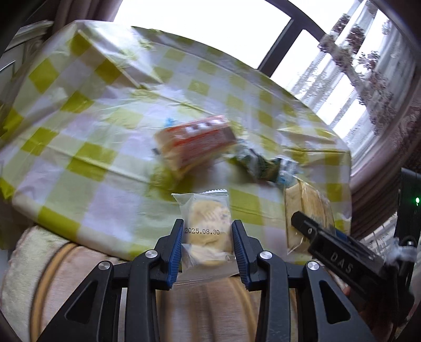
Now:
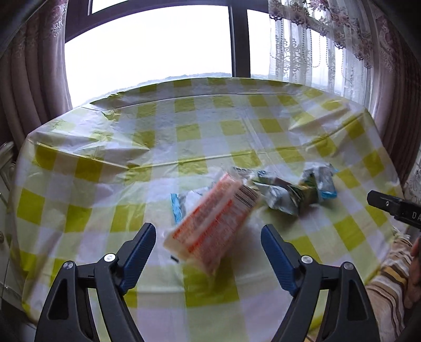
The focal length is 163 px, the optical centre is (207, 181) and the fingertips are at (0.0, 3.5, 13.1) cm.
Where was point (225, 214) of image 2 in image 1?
[211, 135]
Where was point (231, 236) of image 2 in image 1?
[208, 150]
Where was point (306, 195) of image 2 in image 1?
[270, 169]
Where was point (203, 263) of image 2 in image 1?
[180, 158]
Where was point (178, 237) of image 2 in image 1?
[170, 132]
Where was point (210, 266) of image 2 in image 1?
[184, 163]
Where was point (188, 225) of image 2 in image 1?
[180, 129]
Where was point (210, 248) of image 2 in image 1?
[191, 149]
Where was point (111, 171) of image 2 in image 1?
[124, 83]
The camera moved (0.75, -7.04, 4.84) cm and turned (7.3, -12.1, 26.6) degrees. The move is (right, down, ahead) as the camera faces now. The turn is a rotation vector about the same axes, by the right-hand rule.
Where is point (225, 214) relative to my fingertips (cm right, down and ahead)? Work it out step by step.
In image 1: (211, 135)
Lens distortion: small
With the camera's turn undone = (211, 135) rotated by (-7.3, 12.1, -26.6) degrees = (228, 151)
Parallax in y = 151 - 214 = -63 px
Pixels from centre = 151 - 181 = -30 px
Depth = (focal length · move down - pixels from centre · move ahead) / parallax = (163 · (-7.04) - (-30) · 4.84) / (-63) = (-1147.52 - (-145.2)) / (-63) = -1002.32 / (-63) = 15.9 cm
Right of the camera = (x - centre x) · depth / focal length = (225 - 207) · 15.9 / 163 = 1.8 cm
Down from the camera = (y - centre y) · depth / focal length = (214 - 181) · 15.9 / 163 = 3.2 cm
Offset = (right, down, depth) - fingertips = (1.8, 3.2, 15.9) - (0.0, 3.5, 13.1) = (1.8, -0.3, 2.8) cm
Is that point where the fingertips would close? no
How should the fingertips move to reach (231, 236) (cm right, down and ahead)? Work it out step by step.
In image 1: (208, 150)
Lens distortion: small
With the camera's turn undone = (208, 150) rotated by (-7.3, 12.1, -26.6) degrees = (232, 165)
Parallax in y = 165 - 236 = -71 px
Pixels from centre = 165 - 181 = -16 px
Depth = (focal length · move down - pixels from centre · move ahead) / parallax = (163 · (-7.04) - (-16) · 4.84) / (-71) = (-1147.52 - (-77.44)) / (-71) = -1070.08 / (-71) = 15.1 cm
Right of the camera ≈ 2.3 cm
Down from the camera ≈ 5.3 cm
Offset = (right, down, depth) - fingertips = (2.3, 5.3, 15.1) - (0.0, 3.5, 13.1) = (2.3, 1.8, 2.0) cm
Is that point where the fingertips would close? no
